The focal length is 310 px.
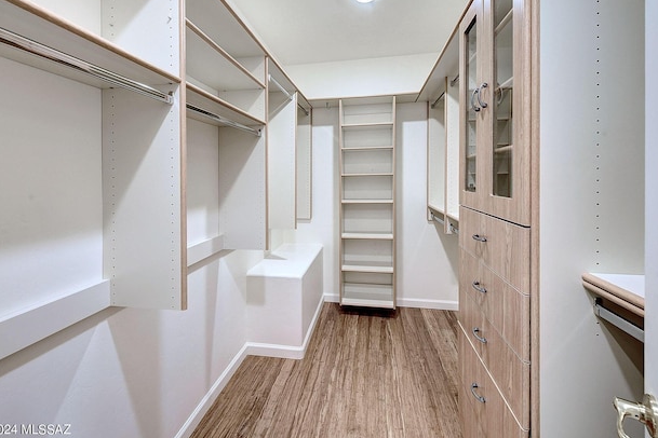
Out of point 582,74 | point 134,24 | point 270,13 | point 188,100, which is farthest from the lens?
point 270,13

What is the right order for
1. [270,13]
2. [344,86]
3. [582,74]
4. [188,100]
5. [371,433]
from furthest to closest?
[344,86] → [270,13] → [371,433] → [188,100] → [582,74]

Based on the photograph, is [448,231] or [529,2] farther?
[448,231]

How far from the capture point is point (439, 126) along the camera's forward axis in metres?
3.21

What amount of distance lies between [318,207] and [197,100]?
2209 millimetres

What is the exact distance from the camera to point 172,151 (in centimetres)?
107

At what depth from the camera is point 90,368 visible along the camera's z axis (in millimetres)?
1070

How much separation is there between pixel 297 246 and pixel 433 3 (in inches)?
99.5

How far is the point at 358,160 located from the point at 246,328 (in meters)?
2.07

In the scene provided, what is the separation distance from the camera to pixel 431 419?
1775 millimetres

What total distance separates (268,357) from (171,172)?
1.85 m

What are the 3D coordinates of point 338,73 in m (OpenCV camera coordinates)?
(0.10, -1.58, 3.34)

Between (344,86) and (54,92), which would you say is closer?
(54,92)

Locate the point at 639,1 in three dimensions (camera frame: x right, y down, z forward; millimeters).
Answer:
(861, -605, 866)

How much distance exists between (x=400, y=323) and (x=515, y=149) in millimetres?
2414

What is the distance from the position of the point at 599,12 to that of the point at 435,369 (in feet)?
7.20

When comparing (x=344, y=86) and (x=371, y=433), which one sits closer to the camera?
(x=371, y=433)

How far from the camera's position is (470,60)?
1492mm

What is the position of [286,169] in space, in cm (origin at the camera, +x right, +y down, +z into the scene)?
(-36, -42, 258)

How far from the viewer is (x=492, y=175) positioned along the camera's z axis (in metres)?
1.19

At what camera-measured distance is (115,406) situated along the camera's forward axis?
1.17 meters

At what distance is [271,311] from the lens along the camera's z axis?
2.44m

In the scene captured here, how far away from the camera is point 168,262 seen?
3.59 ft
